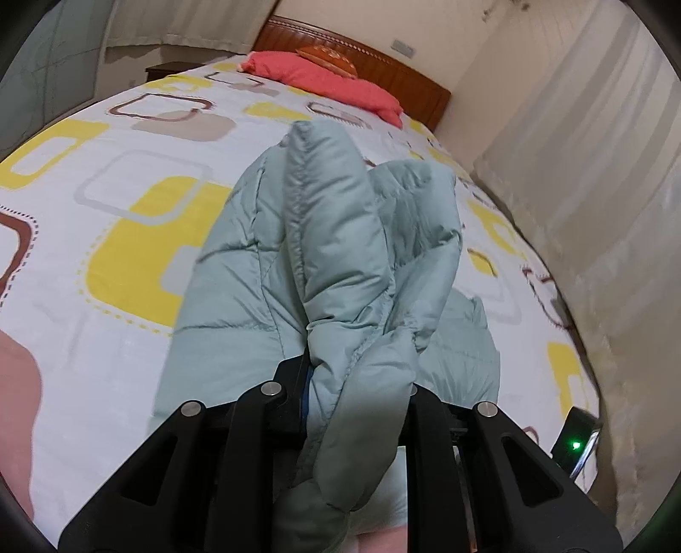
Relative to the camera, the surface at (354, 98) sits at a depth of 107 cm.
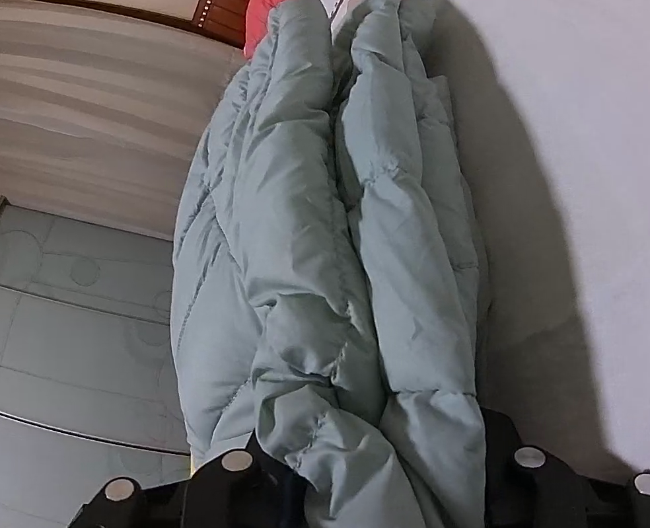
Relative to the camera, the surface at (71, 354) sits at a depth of 191 cm.
